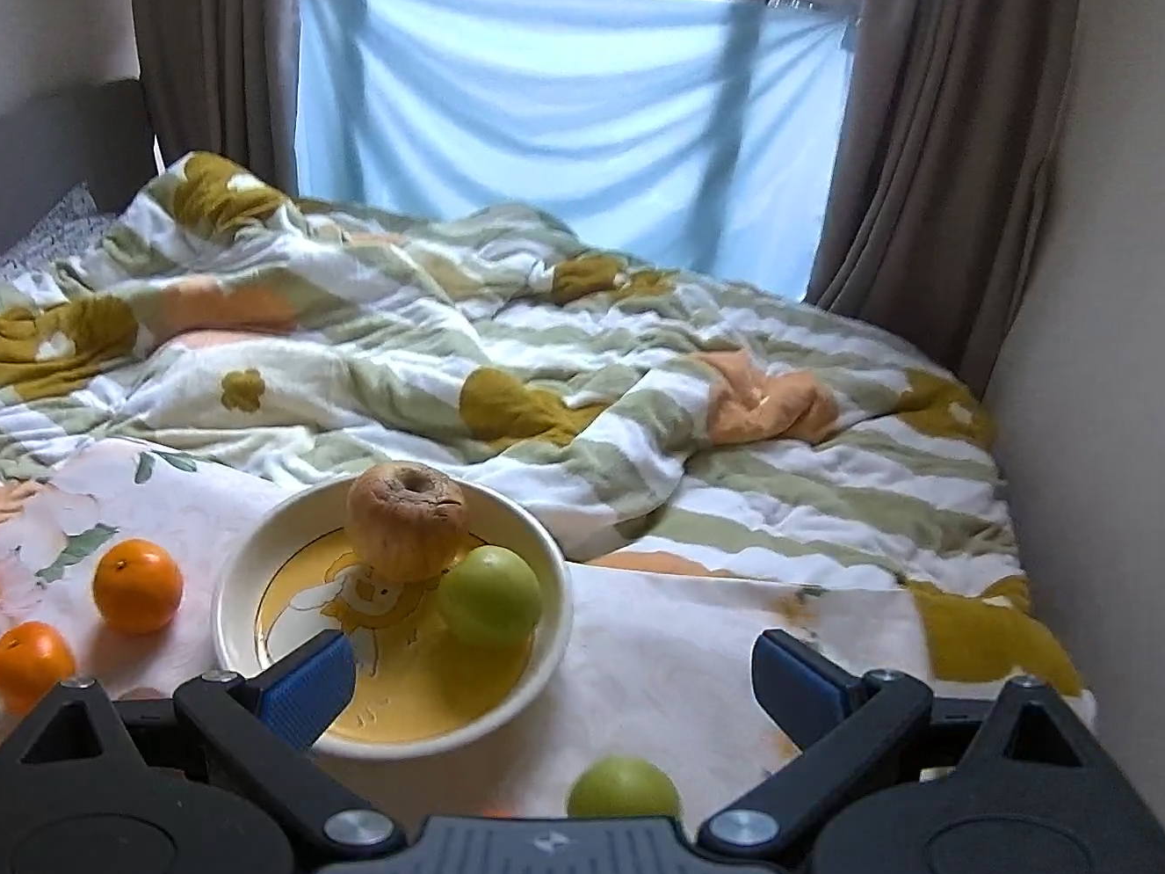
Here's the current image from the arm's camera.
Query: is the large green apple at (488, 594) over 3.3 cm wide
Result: yes
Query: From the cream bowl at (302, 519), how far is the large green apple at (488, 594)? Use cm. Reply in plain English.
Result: The estimated distance from the large green apple at (488, 594) to the cream bowl at (302, 519) is 14.1 cm.
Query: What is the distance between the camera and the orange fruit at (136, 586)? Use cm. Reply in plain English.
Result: The camera sees the orange fruit at (136, 586) at a depth of 31.4 cm.
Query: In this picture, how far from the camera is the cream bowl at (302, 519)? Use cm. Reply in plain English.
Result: Along the camera's viewing axis, the cream bowl at (302, 519) is 39.0 cm out.
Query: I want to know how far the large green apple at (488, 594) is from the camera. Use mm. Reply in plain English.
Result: The large green apple at (488, 594) lies at roughly 331 mm from the camera.
